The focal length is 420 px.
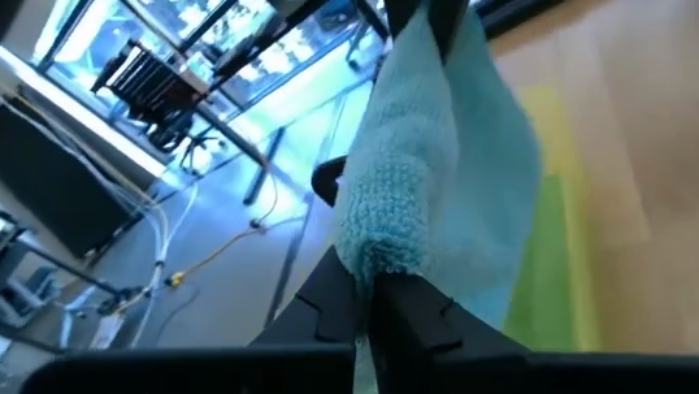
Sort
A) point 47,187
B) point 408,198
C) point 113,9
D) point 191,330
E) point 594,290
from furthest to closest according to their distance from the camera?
point 47,187 → point 113,9 → point 191,330 → point 594,290 → point 408,198

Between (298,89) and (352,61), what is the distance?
68.8 cm

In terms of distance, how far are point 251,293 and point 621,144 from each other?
6.762ft

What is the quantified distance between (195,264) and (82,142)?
246.3 centimetres

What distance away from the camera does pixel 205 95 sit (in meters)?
2.194

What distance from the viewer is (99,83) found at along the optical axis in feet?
7.072

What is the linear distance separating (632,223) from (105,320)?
3.390 meters

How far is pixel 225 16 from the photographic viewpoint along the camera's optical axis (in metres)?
3.471

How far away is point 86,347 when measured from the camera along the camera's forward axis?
2820mm

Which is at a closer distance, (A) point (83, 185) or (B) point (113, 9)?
(B) point (113, 9)

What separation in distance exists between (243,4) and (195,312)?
2484mm

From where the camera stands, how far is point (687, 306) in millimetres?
228

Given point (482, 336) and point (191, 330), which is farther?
point (191, 330)

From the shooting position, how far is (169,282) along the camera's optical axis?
2.942 meters

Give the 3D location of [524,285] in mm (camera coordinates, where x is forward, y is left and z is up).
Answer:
(287, -117, -59)

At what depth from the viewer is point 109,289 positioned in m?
3.209

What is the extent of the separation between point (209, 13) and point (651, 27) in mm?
3708

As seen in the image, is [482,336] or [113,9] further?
[113,9]

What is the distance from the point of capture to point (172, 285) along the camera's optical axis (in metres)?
2.889

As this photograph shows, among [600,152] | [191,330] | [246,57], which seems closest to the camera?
[600,152]

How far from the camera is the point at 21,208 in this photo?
4148mm

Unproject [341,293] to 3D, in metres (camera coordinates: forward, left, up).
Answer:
(0.076, 0.002, -0.017)

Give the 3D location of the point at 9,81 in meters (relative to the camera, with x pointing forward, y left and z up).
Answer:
(4.104, 3.504, 1.192)
